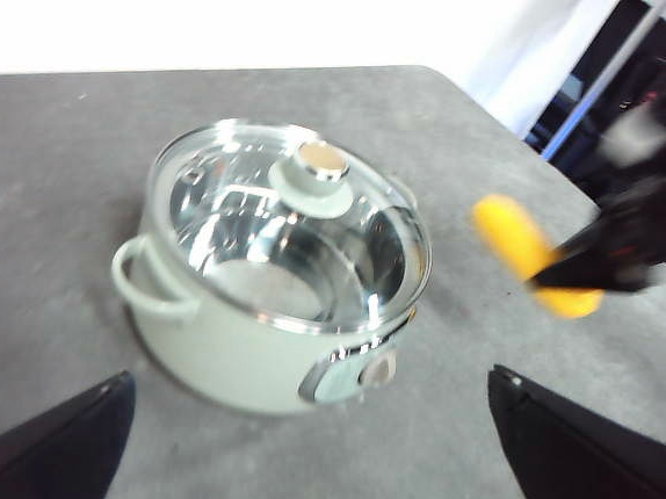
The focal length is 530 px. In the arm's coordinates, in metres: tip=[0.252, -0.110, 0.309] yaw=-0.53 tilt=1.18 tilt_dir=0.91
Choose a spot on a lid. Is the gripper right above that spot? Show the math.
Lid: at (274, 215)
Spot straight below the gripper: below the picture
Gap right in the picture ≈ 0.023 m
Gap up in the picture ≈ 0.340 m
Picture right, in the arm's axes = (cos(yaw), sin(yaw)) = (cos(-0.53), sin(-0.53)) = (0.863, -0.506)
Picture up, in the arm's axes = (-sin(yaw), cos(yaw)) = (0.506, 0.863)
Move = gap right × picture right + gap up × picture up = 0.023 × (0.863, -0.506) + 0.340 × (0.506, 0.863) = (0.192, 0.282) m
Target = tip + move = (0.252, -0.110) + (0.192, 0.282) = (0.444, 0.172) m
Distance to move = √(0.192² + 0.282²) = 0.341 m
Lined up (within 0.02 m)? 0.341 ≥ 0.02, so no
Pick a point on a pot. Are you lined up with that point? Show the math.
Pot: at (279, 258)
Spot straight below the gripper: below the picture
Gap right in the picture ≈ 0.040 m
Gap up in the picture ≈ 0.339 m
Picture right, in the arm's axes = (cos(yaw), sin(yaw)) = (cos(-0.53), sin(-0.53)) = (0.863, -0.506)
Picture up, in the arm's axes = (-sin(yaw), cos(yaw)) = (0.506, 0.863)
Move = gap right × picture right + gap up × picture up = 0.040 × (0.863, -0.506) + 0.339 × (0.506, 0.863) = (0.206, 0.272) m
Target = tip + move = (0.252, -0.110) + (0.206, 0.272) = (0.458, 0.162) m
Distance to move = √(0.206² + 0.272²) = 0.341 m
Lined up (within 0.02 m)? 0.341 ≥ 0.02, so no
